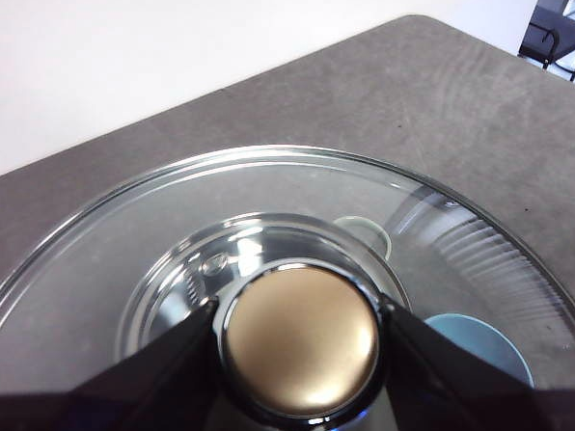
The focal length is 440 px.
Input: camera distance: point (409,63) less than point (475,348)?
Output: no
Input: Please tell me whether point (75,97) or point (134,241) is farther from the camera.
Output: point (75,97)
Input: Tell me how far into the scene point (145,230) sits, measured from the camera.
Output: 7.6 in
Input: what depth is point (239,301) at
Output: 4.1 in
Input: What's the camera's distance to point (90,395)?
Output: 2.9 in
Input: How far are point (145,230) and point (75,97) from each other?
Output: 22.4 in
